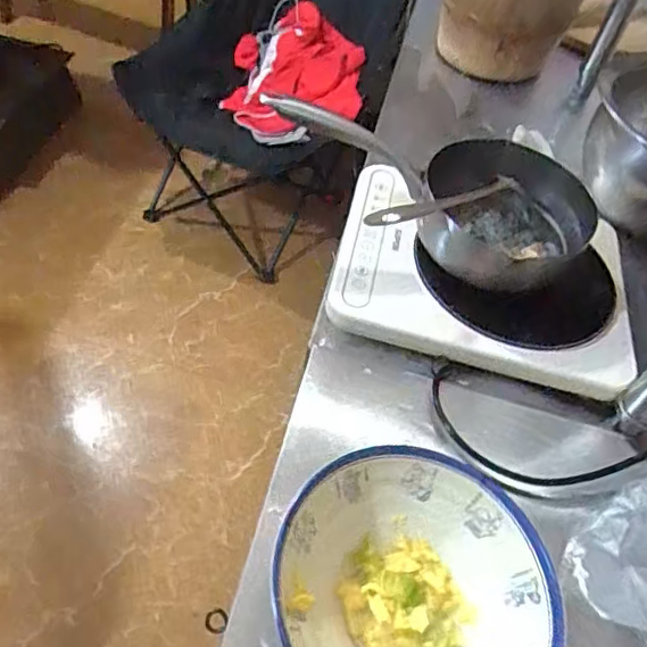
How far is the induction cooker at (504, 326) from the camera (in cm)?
71.6
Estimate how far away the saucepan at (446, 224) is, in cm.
68.1
